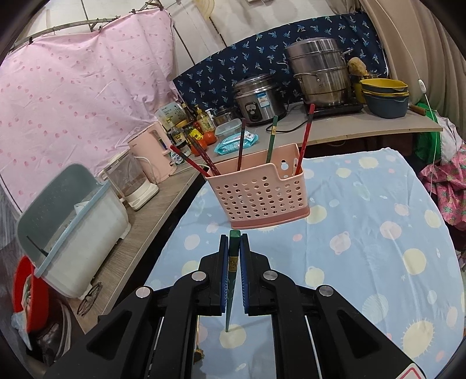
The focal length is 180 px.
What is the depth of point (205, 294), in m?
0.071
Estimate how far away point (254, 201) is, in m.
0.358
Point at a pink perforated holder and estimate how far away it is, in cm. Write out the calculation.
Location: (261, 195)
Edge pixels: (218, 199), (304, 179)
Span in the image = √((304 − 218)² + (199 − 179)²) = 88 px
Physical span ≈ 17.6 cm
Distance = focal length × physical span ÷ span in the image = 180 × 17.6 ÷ 88 = 36.0 cm
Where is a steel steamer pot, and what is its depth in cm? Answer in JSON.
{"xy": [317, 63], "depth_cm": 53.0}
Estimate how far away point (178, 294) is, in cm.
6.4
